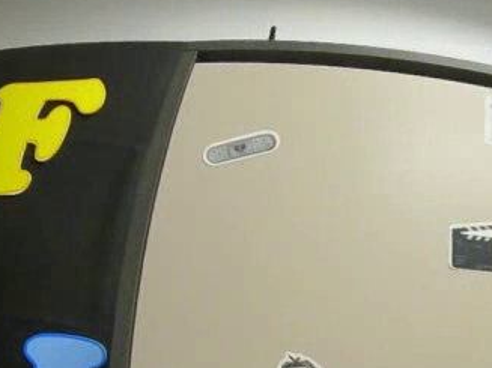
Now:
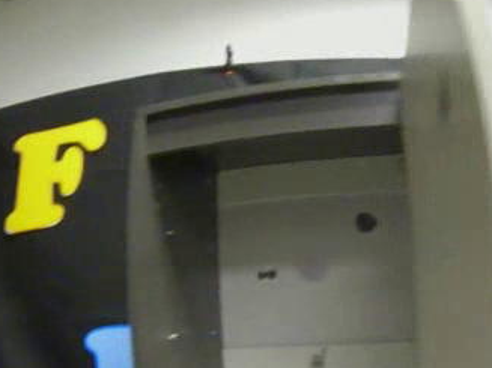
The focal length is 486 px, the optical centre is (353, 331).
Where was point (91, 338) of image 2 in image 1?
[32, 343]
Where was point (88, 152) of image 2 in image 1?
[79, 114]
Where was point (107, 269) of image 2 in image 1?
[73, 255]
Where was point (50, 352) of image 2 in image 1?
out of view
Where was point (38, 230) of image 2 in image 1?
out of view
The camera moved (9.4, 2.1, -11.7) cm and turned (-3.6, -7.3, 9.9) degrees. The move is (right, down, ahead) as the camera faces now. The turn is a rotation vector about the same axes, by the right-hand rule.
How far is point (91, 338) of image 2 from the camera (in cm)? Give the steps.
Same point in image 1: (32, 343)
Lens distortion: too large to triangulate
Estimated depth ~ 83.9 cm
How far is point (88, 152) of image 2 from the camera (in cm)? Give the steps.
Same point in image 1: (79, 114)
Lens distortion: too large to triangulate
Estimated depth ~ 84.8 cm
